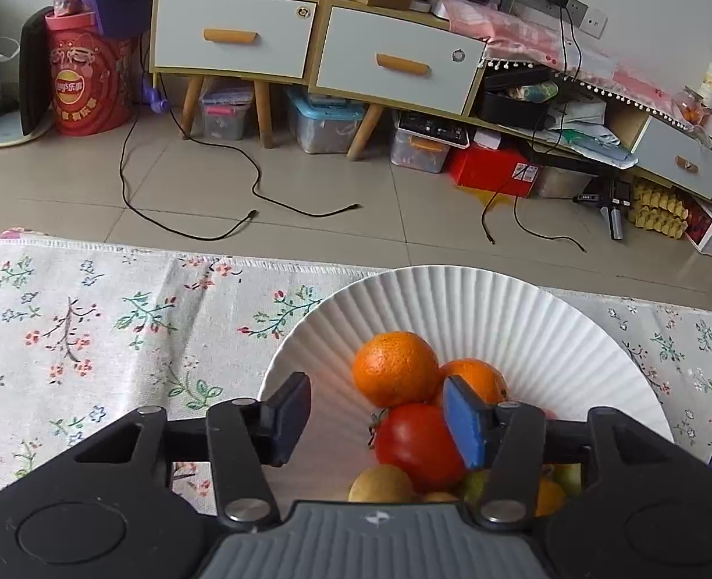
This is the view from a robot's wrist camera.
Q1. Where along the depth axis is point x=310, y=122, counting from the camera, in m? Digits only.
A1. 1.014

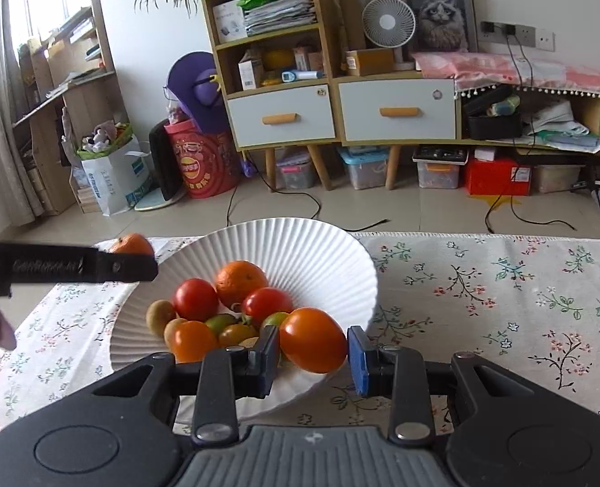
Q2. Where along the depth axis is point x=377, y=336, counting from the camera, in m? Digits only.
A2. 0.239

